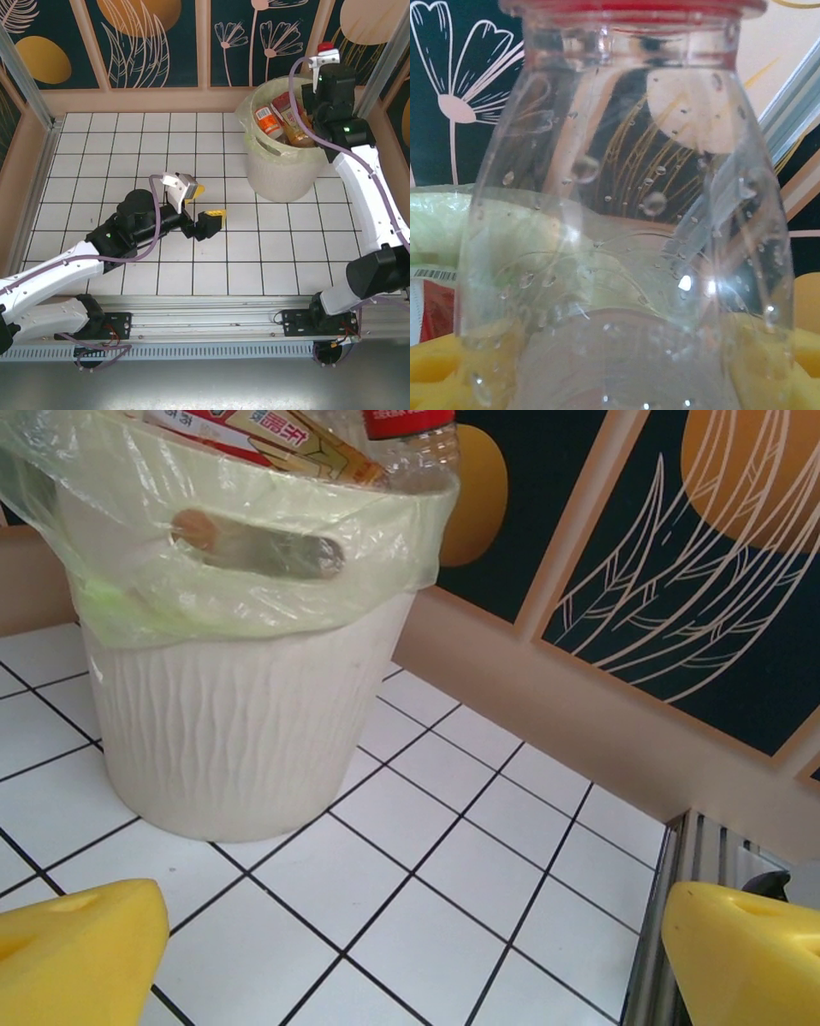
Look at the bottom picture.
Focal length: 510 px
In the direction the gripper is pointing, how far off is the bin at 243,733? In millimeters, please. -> 226 millimeters
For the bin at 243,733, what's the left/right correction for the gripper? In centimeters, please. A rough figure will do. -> Left by 11 centimeters
